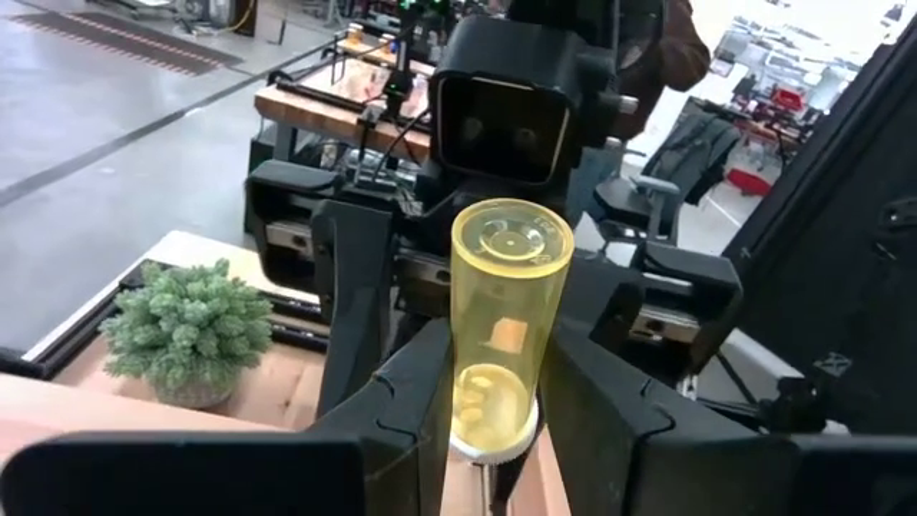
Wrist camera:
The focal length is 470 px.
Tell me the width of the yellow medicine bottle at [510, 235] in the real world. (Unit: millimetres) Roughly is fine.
20 mm

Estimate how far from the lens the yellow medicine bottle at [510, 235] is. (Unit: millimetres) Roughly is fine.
90 mm

